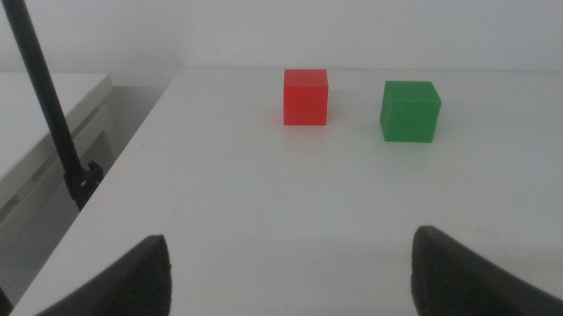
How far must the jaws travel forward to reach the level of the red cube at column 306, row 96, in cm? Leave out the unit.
34.7
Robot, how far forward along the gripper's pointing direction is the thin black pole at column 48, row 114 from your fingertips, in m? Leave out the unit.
0.319
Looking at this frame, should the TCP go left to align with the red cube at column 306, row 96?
No
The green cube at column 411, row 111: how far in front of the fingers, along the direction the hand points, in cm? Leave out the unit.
30.2
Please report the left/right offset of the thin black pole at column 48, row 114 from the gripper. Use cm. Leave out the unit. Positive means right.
-25.2
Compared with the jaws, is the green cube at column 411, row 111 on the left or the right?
right
